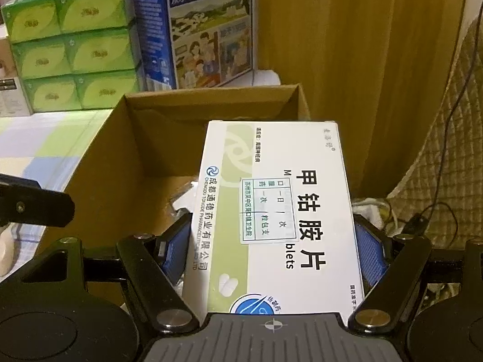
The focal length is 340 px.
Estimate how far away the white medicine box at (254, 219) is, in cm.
13.0
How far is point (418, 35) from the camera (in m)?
0.72
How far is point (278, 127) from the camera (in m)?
0.16
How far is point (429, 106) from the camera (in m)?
0.83
